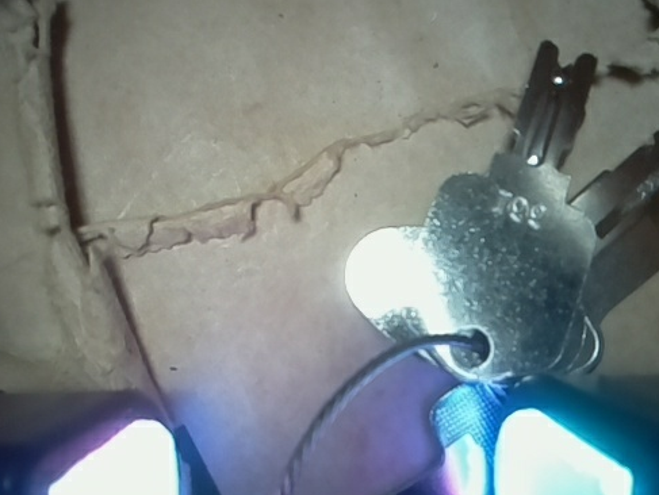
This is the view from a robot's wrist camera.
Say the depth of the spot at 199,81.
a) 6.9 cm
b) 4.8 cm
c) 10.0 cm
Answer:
a)
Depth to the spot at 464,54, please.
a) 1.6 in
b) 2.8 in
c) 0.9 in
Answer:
b)
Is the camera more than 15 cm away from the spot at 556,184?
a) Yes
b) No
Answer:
b)
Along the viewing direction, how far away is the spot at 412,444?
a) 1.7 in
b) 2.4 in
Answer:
b)
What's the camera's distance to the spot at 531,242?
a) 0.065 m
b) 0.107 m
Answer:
a)
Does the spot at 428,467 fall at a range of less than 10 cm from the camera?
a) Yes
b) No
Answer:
a)
